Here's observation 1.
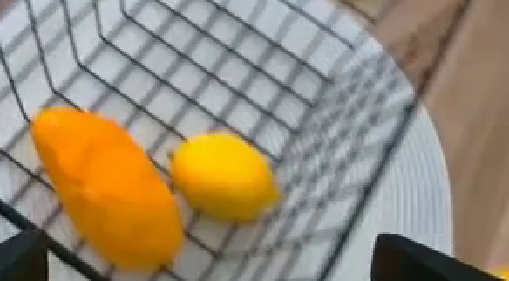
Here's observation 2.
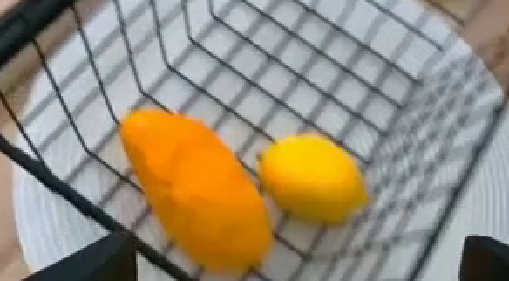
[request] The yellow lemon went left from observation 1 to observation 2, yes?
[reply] no
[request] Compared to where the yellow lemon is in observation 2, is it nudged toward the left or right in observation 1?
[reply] left
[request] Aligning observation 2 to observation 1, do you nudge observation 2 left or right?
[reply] left
